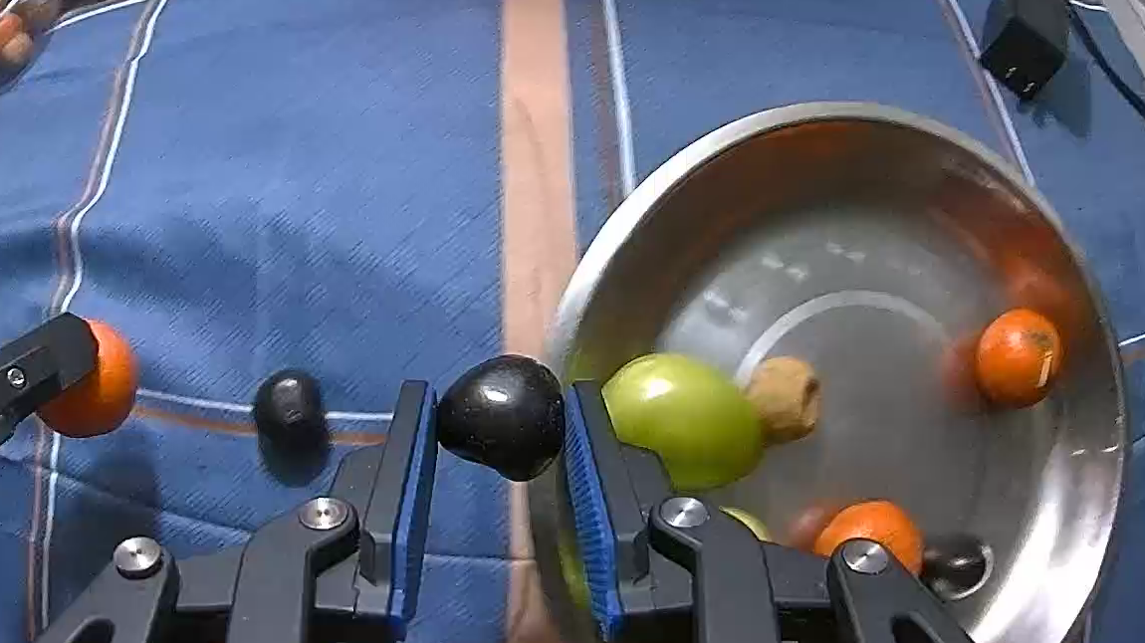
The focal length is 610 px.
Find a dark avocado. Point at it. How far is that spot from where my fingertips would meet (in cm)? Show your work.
Where the fingertips would meet: pixel (498, 410), depth ~ 12.9 cm
Dark avocado: pixel (502, 415), depth ~ 11.6 cm
Forward = object depth - fingertip depth = 11.6 - 12.9 = -1.3 cm
Right of the fingertips ~ 0.1 cm
Down from the fingertips ~ -0.3 cm
Straight-line distance = sqrt(forward**2 + right**2 + down**2) = sqrt((-1.3)**2 + 0.1**2 + (-0.3)**2) = 1.3 cm
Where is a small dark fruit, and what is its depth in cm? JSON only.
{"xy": [952, 564], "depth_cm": 13.5}
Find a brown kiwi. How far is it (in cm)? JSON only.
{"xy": [788, 397], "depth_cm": 16.4}
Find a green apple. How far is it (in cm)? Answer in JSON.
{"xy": [681, 420], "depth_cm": 15.5}
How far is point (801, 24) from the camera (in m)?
0.243
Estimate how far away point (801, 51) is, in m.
0.236
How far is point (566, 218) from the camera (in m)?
0.213
